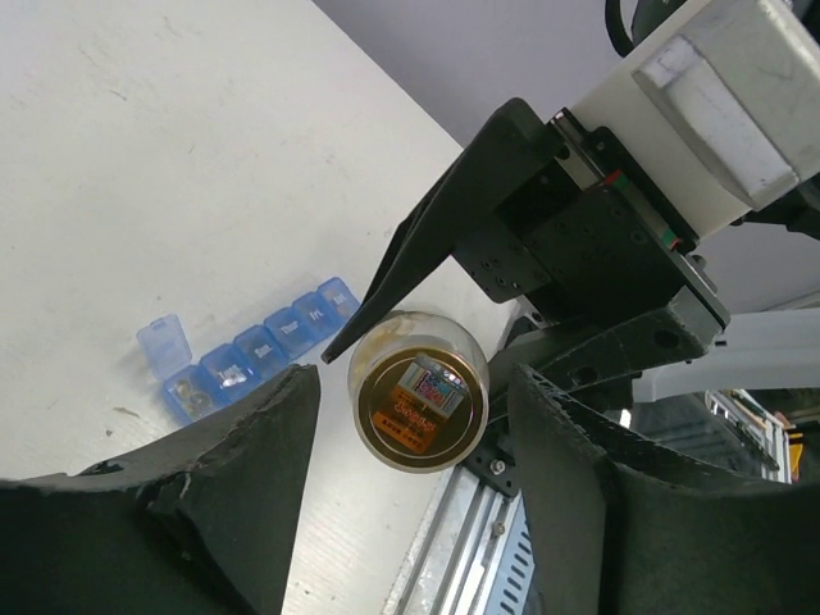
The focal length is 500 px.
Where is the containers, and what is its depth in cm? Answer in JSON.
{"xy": [256, 355], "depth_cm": 36.9}
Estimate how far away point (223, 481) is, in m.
0.076
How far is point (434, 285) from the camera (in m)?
0.527
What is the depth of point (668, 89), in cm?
10.4
